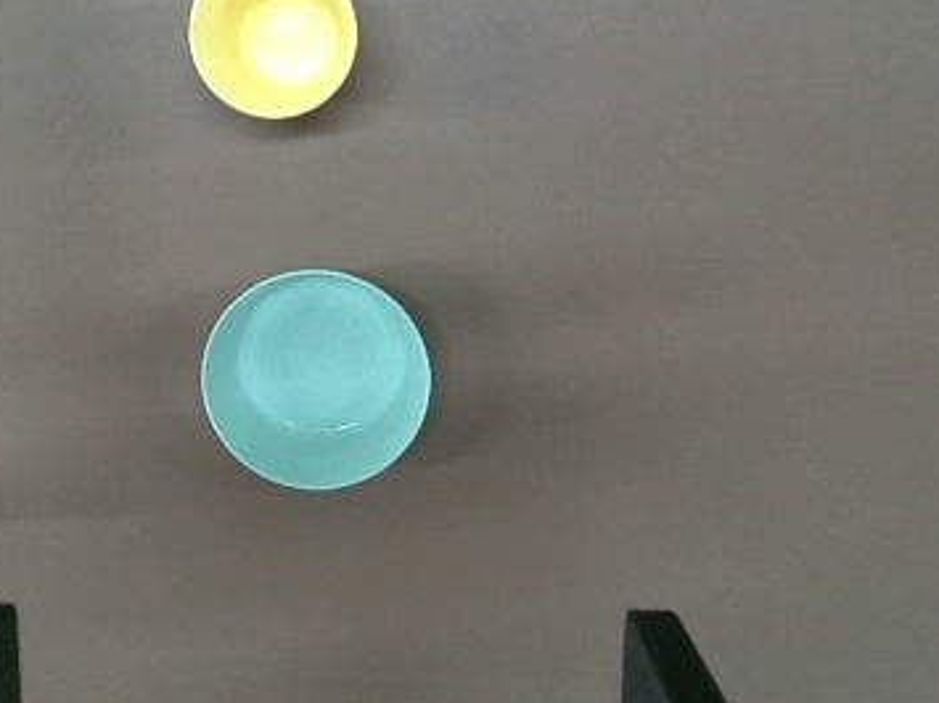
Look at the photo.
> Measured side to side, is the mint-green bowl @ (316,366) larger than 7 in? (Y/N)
N.
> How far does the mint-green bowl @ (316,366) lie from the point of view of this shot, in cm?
58.6 cm.
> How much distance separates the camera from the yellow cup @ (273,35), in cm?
54.2 cm.
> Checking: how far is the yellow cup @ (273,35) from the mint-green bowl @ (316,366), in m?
0.186 m.
